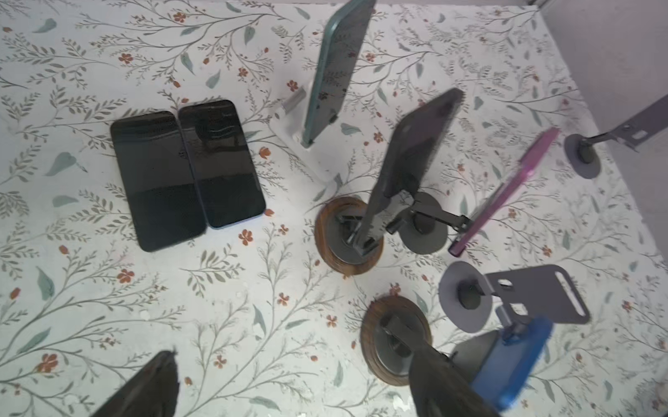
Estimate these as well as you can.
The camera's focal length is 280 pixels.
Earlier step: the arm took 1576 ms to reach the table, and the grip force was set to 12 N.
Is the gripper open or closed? The gripper is open.
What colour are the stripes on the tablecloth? It isn't striped; it has a leaf and flower pattern.
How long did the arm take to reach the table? 1576 ms
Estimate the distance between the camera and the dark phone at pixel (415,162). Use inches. 9.1
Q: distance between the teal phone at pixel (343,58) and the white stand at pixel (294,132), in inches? 4.8
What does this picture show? A view from above of a table with a floral cloth, where two dark phones lie side by side on the left and several phones and stands are grouped on the right.
